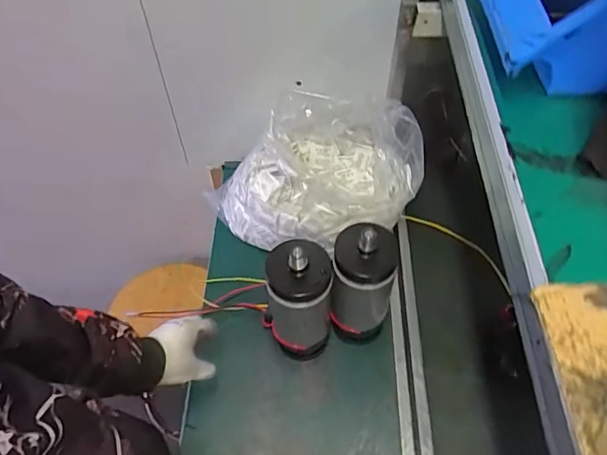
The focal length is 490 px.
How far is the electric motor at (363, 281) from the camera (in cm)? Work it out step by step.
Opposite edges: (367, 222), (360, 340)
True span ≈ 16.4 cm
Apparent span = √((367 - 360)² + (340 - 222)²) = 118 px
Depth = focal length × true span / apparent span = 490 × 16.4 / 118 = 68.1 cm
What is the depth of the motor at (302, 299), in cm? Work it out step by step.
Opposite edges: (301, 239), (296, 356)
True span ≈ 15.9 cm
Apparent span = √((301 - 296)² + (356 - 239)²) = 117 px
Depth = focal length × true span / apparent span = 490 × 15.9 / 117 = 66.6 cm
